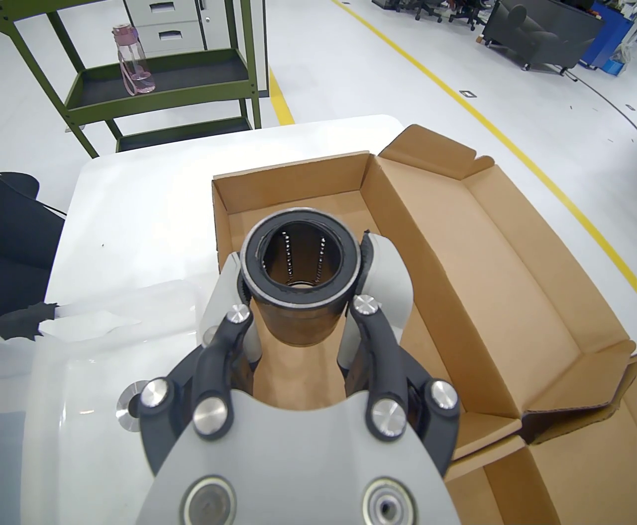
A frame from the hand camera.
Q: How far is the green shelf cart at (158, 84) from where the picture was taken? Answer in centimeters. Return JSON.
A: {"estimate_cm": 84.3}
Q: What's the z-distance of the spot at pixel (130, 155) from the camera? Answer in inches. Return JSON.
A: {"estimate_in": 15.7}
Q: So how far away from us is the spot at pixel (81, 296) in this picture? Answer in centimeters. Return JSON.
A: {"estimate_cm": 27.7}
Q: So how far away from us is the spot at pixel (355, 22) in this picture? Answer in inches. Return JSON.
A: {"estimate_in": 93.7}
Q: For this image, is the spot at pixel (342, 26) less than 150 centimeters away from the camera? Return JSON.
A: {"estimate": false}
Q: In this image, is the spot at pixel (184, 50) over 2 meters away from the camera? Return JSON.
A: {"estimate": false}
